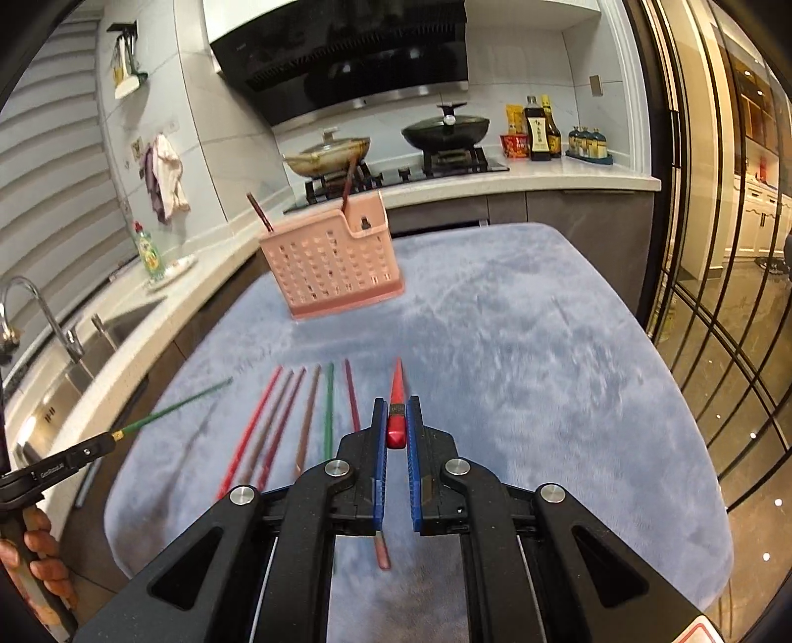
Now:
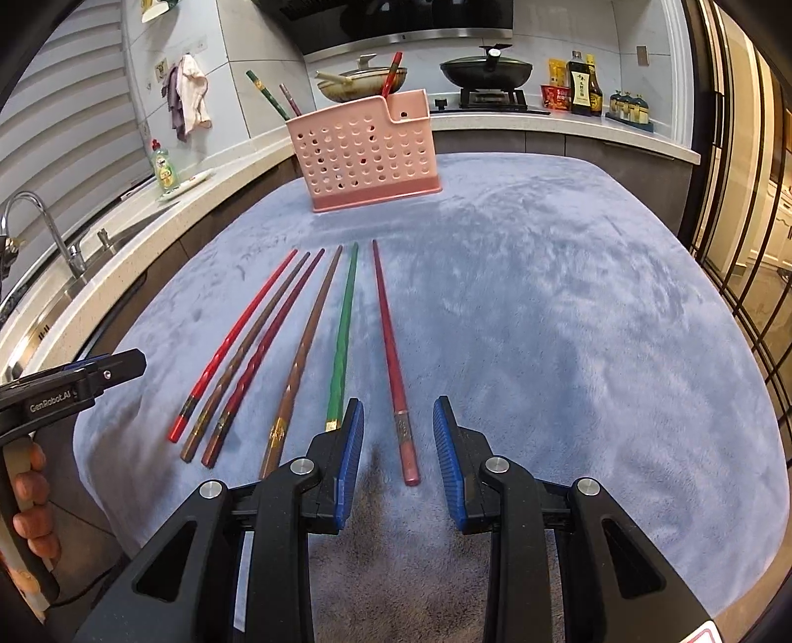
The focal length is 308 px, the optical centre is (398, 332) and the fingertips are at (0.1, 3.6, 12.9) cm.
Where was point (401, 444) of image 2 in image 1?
[376, 542]
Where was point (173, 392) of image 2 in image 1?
[197, 500]
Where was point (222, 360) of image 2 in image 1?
[235, 475]
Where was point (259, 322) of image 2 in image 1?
[260, 443]
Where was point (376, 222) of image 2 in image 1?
[347, 336]
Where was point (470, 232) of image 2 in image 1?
[427, 345]
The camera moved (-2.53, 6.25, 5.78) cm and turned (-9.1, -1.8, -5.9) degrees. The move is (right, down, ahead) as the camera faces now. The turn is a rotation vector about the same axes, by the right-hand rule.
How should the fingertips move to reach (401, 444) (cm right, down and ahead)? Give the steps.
Same point in image 1: (376, 542)
Lens distortion: too large to triangulate
Depth: about 14.7 cm
Right of the camera: about 0.2 cm
Down from the camera: about 5.6 cm
From the fingertips = (right, down, depth) - fingertips = (0.2, 5.6, 14.7) - (0.1, 3.6, 12.9) = (0.1, 2.0, 1.8) cm
Between the fingers? no
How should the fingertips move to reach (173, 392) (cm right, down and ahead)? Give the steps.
Same point in image 1: (197, 500)
Lens distortion: too large to triangulate
Depth: about 20.3 cm
Right of the camera: about -18.9 cm
Down from the camera: about 5.1 cm
From the fingertips = (right, down, depth) - fingertips = (-18.9, 5.1, 20.3) - (0.1, 3.6, 12.9) = (-19.0, 1.5, 7.4) cm
Between the fingers? no
